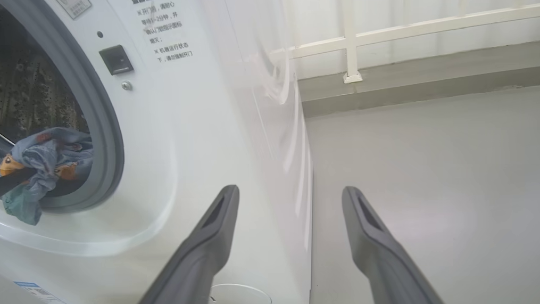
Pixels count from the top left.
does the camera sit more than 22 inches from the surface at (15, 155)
no
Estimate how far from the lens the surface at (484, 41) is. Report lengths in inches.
Approximately 40.7 inches.
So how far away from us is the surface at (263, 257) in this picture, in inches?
That's 13.5 inches.
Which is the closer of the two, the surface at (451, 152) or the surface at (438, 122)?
It looks like the surface at (451, 152) is nearer.
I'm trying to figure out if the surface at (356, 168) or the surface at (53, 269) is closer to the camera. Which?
Pretty sure it's the surface at (53, 269).
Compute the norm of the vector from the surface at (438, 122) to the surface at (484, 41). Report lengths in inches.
Looks like 20.6 inches.
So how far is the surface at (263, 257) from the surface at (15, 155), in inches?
Just about 12.8 inches.
